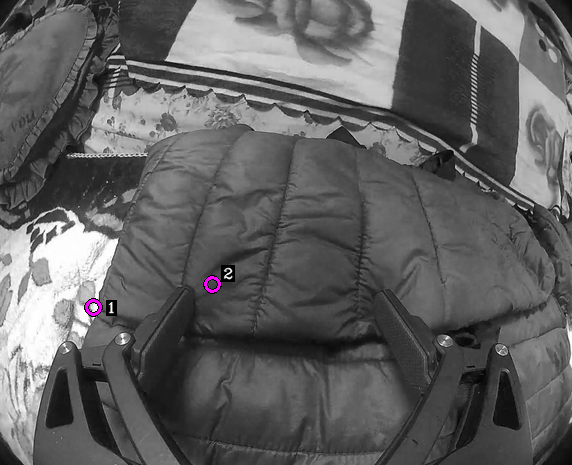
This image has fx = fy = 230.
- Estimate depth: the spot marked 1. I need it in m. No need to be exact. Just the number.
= 0.12
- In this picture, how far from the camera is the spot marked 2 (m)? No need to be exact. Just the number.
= 0.11
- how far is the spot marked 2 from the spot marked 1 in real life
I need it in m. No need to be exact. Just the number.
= 0.11
